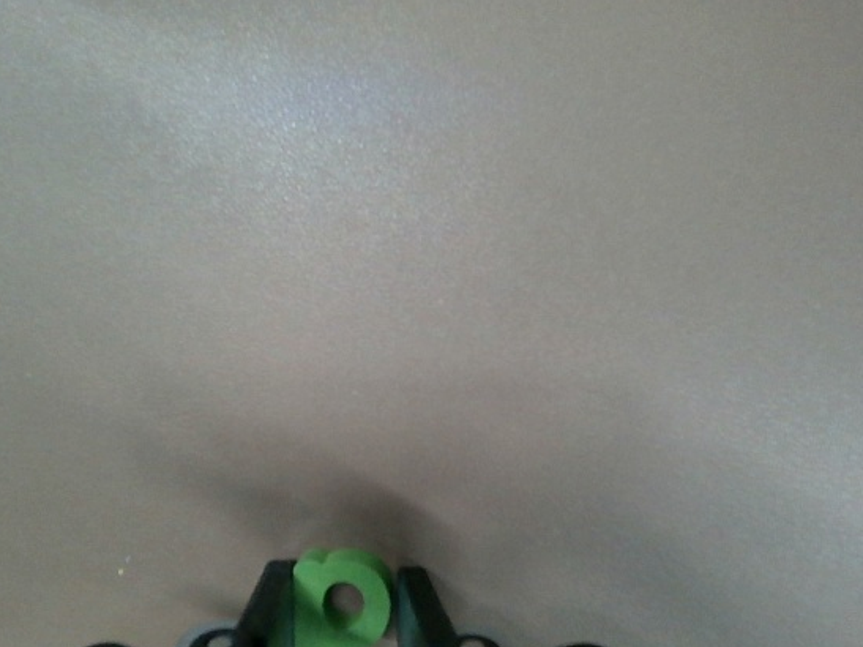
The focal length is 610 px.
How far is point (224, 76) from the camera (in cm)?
14.7
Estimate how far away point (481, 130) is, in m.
0.145
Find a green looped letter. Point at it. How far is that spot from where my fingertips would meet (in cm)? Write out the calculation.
Where the fingertips would meet: pixel (353, 600), depth ≈ 16.4 cm
Green looped letter: pixel (328, 632), depth ≈ 14.9 cm
Forward = object depth − fingertip depth = 14.9 − 16.4 = -1.5 cm
Right of the fingertips ≈ -0.5 cm
Down from the fingertips ≈ 0.2 cm
Straight-line distance = √(forward² + right² + down²) = √((-1.5)² + (-0.5)² + 0.2²) = 1.6 cm
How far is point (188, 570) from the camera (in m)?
0.158
